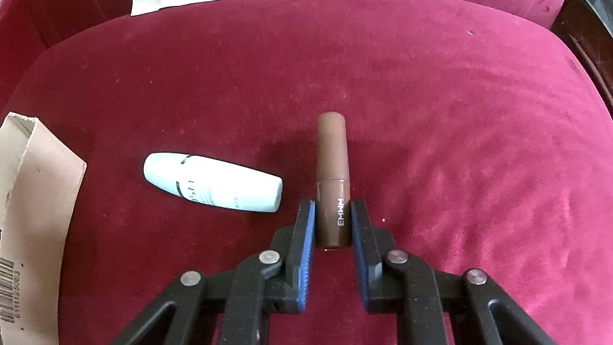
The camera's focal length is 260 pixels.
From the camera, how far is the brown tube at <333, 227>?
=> ~4.4 inches
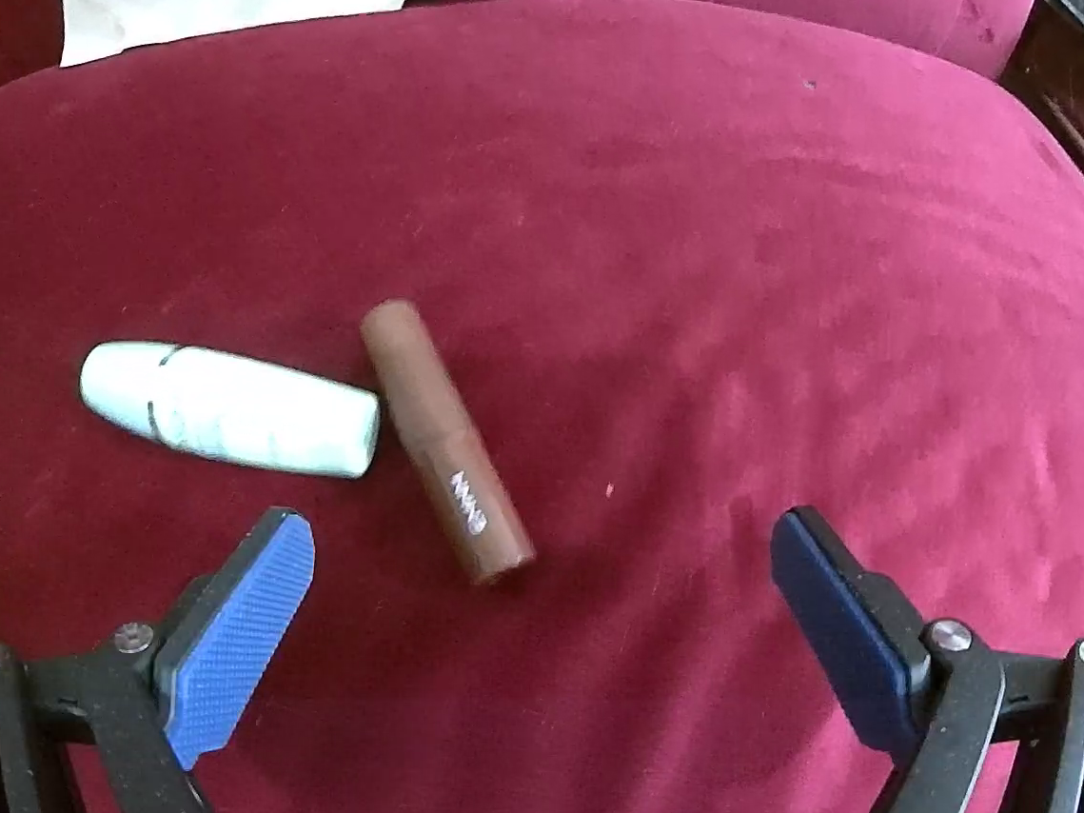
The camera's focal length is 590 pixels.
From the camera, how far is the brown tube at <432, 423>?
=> ~5.2 inches
